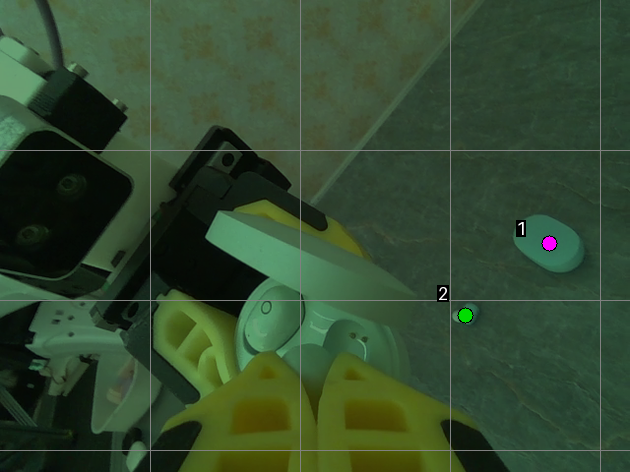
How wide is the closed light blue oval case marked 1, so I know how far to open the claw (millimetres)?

42 mm

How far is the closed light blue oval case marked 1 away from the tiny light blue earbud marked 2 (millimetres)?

102 mm

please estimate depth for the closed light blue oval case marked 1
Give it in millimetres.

340 mm

